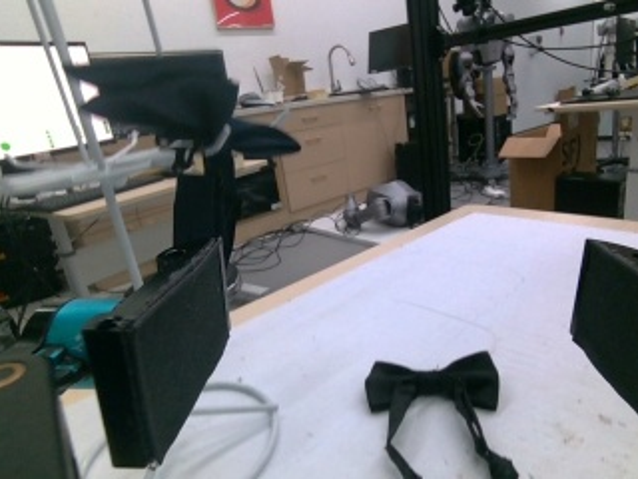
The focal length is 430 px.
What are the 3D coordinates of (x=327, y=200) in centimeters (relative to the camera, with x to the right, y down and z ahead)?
(7.7, -30.0, 334.5)

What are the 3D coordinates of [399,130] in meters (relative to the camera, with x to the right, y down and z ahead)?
(0.699, -0.934, 3.672)

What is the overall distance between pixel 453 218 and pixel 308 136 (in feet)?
8.183

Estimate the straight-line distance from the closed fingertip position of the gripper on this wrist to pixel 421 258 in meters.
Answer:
0.483

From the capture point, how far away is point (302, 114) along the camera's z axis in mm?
3084

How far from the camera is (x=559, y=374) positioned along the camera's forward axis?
320mm

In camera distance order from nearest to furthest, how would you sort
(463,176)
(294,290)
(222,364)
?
(222,364)
(294,290)
(463,176)

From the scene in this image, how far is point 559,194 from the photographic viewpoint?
2099 millimetres

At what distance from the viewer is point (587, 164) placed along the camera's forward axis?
7.487 ft

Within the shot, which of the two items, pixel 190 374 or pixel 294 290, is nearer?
pixel 190 374

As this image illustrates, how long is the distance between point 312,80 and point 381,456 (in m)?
3.557

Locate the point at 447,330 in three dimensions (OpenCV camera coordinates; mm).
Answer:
(123, 87, 404)

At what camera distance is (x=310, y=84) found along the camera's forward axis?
3.533 meters

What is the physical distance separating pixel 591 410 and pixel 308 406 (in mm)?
204

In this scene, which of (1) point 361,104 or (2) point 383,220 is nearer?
(2) point 383,220

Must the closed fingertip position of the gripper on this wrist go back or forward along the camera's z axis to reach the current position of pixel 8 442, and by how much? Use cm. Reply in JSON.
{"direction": "back", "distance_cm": 6.2}

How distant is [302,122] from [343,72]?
35.42 inches

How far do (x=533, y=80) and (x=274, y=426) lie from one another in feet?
17.705

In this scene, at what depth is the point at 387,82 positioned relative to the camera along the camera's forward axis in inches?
147.08

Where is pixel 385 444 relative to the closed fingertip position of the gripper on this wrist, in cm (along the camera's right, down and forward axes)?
(2.6, 13.1, 17.6)

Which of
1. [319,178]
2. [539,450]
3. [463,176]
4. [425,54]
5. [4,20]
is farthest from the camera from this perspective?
[463,176]

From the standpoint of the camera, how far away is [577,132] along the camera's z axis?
7.199 feet

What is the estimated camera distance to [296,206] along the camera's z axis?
318.8 centimetres

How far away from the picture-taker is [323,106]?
10.464 feet

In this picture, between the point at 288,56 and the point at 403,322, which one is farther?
the point at 288,56

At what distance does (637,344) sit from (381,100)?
12.012 feet

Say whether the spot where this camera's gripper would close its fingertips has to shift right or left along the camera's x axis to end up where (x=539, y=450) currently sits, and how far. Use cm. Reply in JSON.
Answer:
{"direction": "right", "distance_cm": 11.9}
